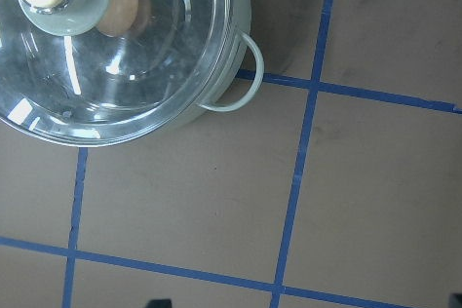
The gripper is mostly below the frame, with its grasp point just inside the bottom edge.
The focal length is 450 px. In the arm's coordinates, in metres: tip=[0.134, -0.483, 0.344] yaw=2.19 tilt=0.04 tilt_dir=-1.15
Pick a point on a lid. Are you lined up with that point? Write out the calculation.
Lid: at (94, 7)
Spot straight below the gripper: (298, 165)
Error right in the image: about -0.145 m
Error up in the image: about 0.141 m
Image right, in the arm's axes = (cos(yaw), sin(yaw)) = (cos(2.19), sin(2.19)) = (-0.580, 0.814)
Image up, in the arm's axes = (-sin(yaw), cos(yaw)) = (-0.814, -0.580)
Move = error right * image right + error up * image up = -0.145 * (-0.580, 0.814) + 0.141 * (-0.814, -0.580) = (-0.031, -0.200) m
New position = tip + move = (0.134, -0.483) + (-0.031, -0.200) = (0.103, -0.683) m
Length of the move = sqrt((-0.031)^2 + (-0.200)^2) = 0.202 m
Lined up (within 0.02 m)? 0.202 >= 0.02, so no
